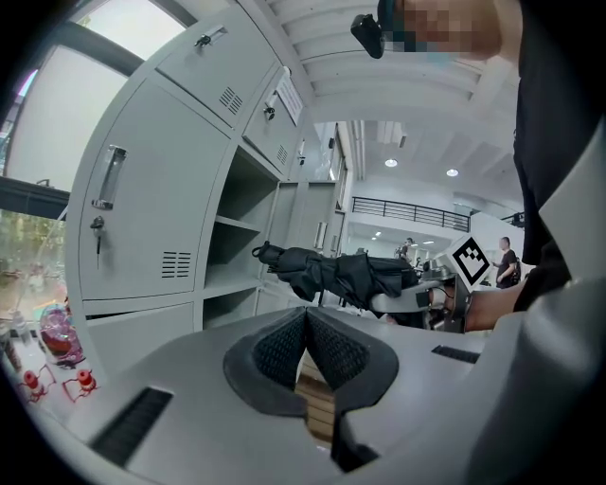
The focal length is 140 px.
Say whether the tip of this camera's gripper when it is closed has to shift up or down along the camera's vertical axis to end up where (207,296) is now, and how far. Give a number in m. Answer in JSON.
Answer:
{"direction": "down", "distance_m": 0.110}

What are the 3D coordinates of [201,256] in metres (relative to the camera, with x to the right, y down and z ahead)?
(-0.269, 0.040, 0.326)

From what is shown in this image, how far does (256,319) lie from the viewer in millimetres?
85

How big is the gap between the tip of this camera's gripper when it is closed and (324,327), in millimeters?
27

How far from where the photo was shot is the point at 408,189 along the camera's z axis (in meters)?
4.68

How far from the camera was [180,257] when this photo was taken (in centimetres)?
27.3

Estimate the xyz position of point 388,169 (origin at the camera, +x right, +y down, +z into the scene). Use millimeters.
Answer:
(3290, -2800, 4768)

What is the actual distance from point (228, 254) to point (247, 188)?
357 mm

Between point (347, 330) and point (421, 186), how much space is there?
664.8 centimetres

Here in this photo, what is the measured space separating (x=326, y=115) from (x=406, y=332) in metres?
2.06

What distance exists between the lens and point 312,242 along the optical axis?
505 millimetres

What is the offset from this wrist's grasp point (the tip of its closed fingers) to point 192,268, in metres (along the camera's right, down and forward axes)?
(-0.291, 0.017, 0.196)

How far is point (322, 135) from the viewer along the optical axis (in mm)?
2380

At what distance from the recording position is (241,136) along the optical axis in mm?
358

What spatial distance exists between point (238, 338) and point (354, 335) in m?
0.06

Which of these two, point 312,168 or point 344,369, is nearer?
point 344,369

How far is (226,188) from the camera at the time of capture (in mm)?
760

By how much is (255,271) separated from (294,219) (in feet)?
0.96

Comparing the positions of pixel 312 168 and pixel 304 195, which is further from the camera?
pixel 312 168

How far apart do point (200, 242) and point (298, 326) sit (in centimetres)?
34.9

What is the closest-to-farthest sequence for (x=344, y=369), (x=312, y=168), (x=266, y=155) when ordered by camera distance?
(x=344, y=369) → (x=266, y=155) → (x=312, y=168)

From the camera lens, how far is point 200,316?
0.33m

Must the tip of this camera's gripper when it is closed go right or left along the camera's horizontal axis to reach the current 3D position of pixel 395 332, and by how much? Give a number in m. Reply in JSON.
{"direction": "right", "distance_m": 0.044}

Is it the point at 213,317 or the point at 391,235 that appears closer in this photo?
the point at 213,317

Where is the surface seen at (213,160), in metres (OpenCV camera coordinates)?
(-0.232, -0.206, 0.303)

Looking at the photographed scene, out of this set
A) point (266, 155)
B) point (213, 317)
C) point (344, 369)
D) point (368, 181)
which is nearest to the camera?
point (344, 369)

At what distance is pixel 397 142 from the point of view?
135.59 inches
